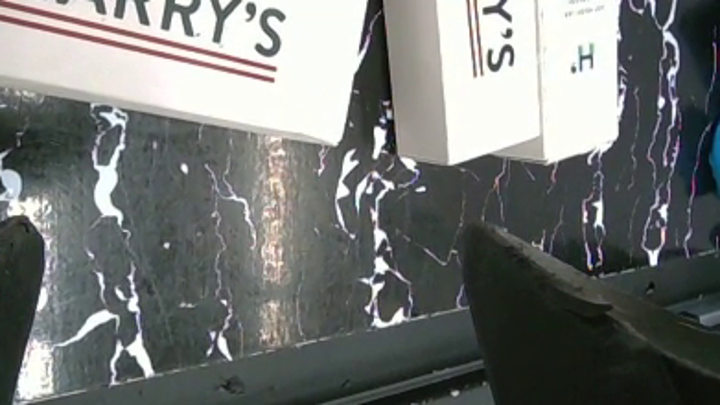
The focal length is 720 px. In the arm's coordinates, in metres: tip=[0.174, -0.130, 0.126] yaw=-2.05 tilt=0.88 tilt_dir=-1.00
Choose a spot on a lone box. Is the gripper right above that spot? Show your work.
Lone box: at (100, 2)
Going straight down, the gripper lands at: (85, 160)
Offset right in the picture ≈ -0.006 m, ignoring height (the point only appears right of the landing spot because of the viewpoint)
Offset up in the picture ≈ 0.052 m
Picture right, in the arm's axes = (cos(yaw), sin(yaw)) = (cos(-2.05), sin(-2.05)) = (-0.461, -0.887)
Picture up, in the arm's axes = (-sin(yaw), cos(yaw)) = (0.887, -0.461)
Move = offset right × picture right + offset up × picture up = -0.006 × (-0.461, -0.887) + 0.052 × (0.887, -0.461) = (0.049, -0.019) m
Goal = tip + move = (0.174, -0.130) + (0.049, -0.019) = (0.223, -0.149) m
Length of the move = √(0.049² + (-0.019)²) = 0.053 m
Lined up (within 0.02 m)? 0.053 ≥ 0.02, so no
